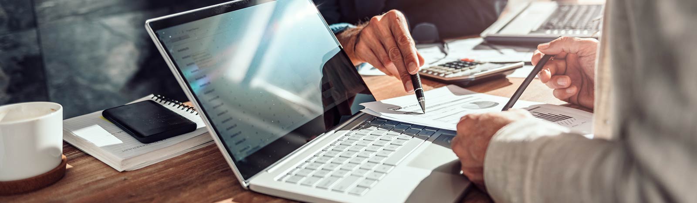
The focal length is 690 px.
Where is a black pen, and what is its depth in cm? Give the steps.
Pixel: (527, 81)
Edges: (504, 110), (549, 55)
Apparent size = √((549 - 504)² + (110 - 55)²) = 71 px
Real size ≈ 11.0 cm
Depth = focal length · real size / apparent size = 690 · 11.0 / 71 = 106.9 cm
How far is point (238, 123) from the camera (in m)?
0.84
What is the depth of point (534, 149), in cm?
70.8
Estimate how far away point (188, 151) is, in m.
0.93
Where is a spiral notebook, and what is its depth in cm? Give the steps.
Pixel: (130, 147)
Edges: (65, 140), (209, 136)
Apparent size = √((209 - 65)² + (140 - 136)²) = 144 px
Real size ≈ 19.5 cm
Depth = focal length · real size / apparent size = 690 · 19.5 / 144 = 93.4 cm
